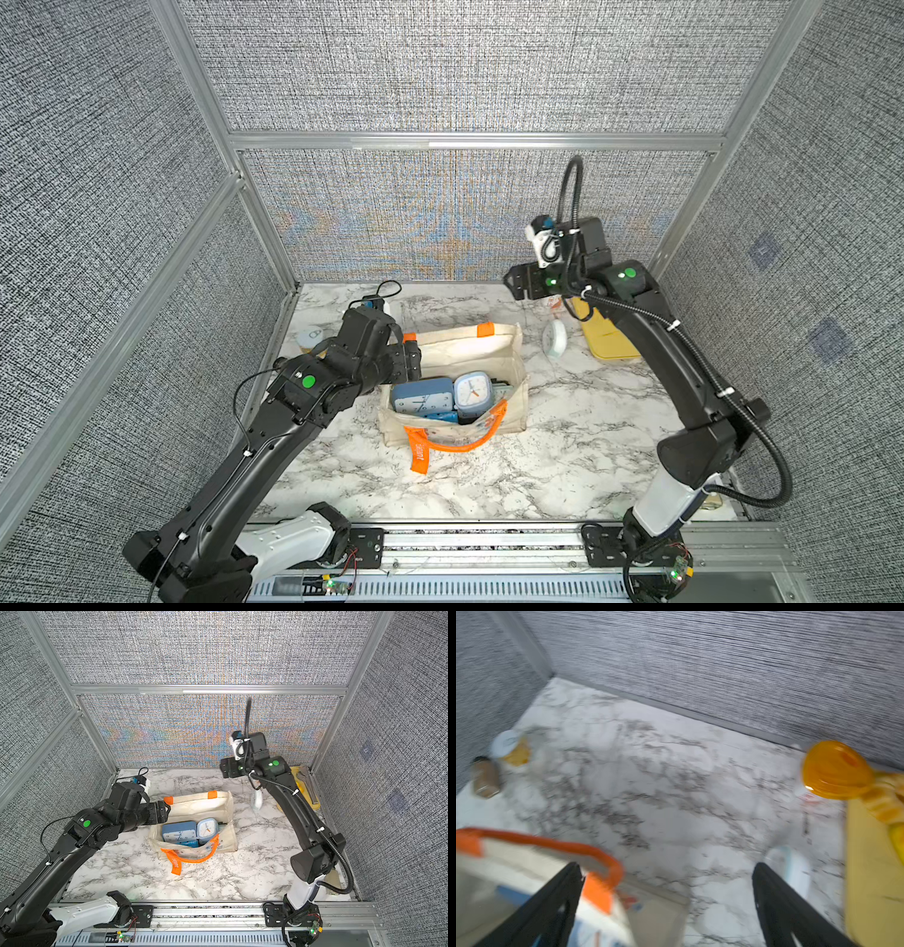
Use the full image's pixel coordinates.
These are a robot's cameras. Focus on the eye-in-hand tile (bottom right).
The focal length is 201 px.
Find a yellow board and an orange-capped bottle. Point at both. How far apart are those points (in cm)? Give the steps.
Yellow board: pixel (878, 883), depth: about 34.1 cm
Orange-capped bottle: pixel (836, 771), depth: about 32.1 cm
Offset across the image: about 19.9 cm
Depth offset = 34.1 - 32.1 = 2.0 cm
Total distance = sqrt(offset across the image^2 + depth offset^2) = sqrt(19.9^2 + 2.0^2) = 20.0 cm
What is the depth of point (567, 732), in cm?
59.0
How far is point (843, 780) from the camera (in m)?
0.317
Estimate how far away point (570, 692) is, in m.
0.664
